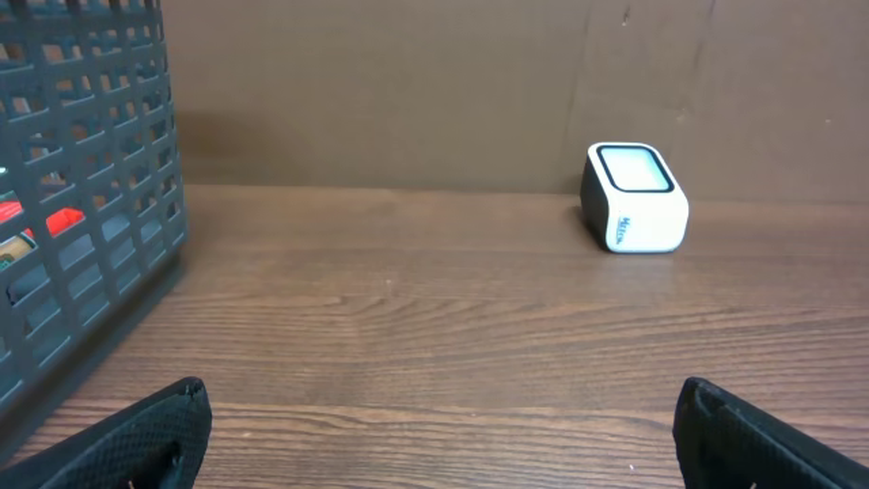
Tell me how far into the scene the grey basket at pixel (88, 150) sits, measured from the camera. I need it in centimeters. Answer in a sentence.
Along the camera's viewing axis, the grey basket is 27.2 cm out.

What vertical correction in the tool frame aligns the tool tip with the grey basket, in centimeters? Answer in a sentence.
In the gripper frame, the vertical correction needed to align with the grey basket is 0.6 cm up.

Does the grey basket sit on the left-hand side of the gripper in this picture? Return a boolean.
True

